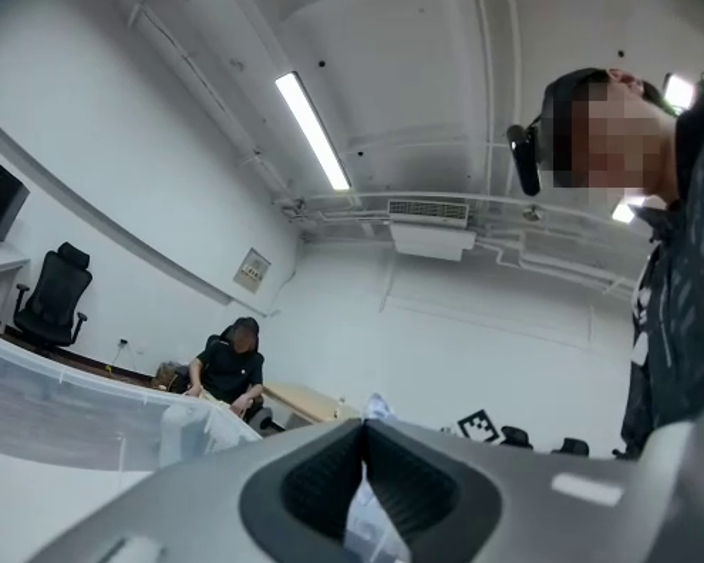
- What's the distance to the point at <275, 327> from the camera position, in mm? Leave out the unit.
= 3162
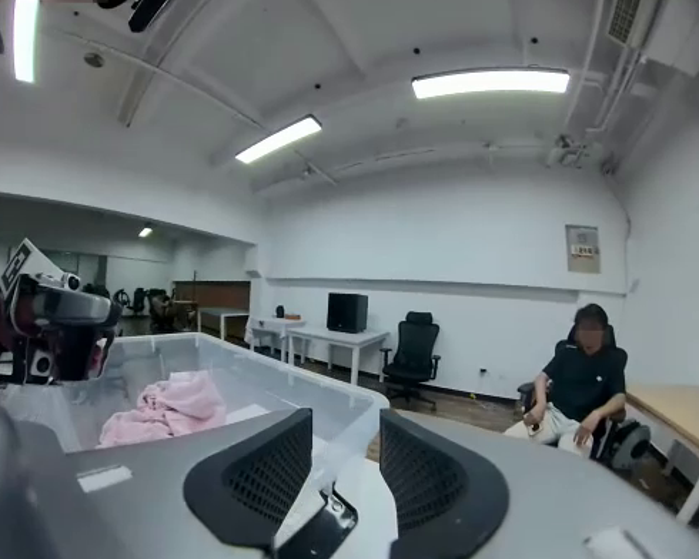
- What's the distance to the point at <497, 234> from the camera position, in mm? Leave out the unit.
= 2282
